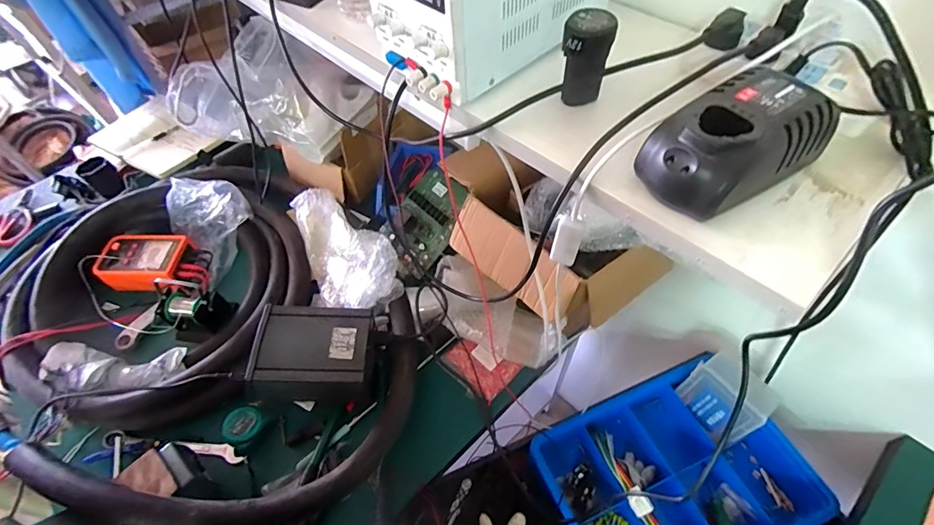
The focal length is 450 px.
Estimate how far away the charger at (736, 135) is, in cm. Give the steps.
Edges: (648, 192), (819, 90)
True span ≈ 16.4 cm
Apparent span = √((819 - 648)² + (192 - 90)²) = 199 px
Distance = focal length × true span / apparent span = 450 × 16.4 / 199 = 37.1 cm
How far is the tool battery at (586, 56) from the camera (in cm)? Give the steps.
Edges: (595, 7), (571, 106)
True span ≈ 10.2 cm
Apparent span = √((595 - 571)² + (106 - 7)²) = 102 px
Distance = focal length × true span / apparent span = 450 × 10.2 / 102 = 45.0 cm
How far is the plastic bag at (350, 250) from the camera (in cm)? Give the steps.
Edges: (323, 189), (365, 308)
True span ≈ 24.0 cm
Apparent span = √((365 - 323)² + (308 - 189)²) = 126 px
Distance = focal length × true span / apparent span = 450 × 24.0 / 126 = 85.7 cm
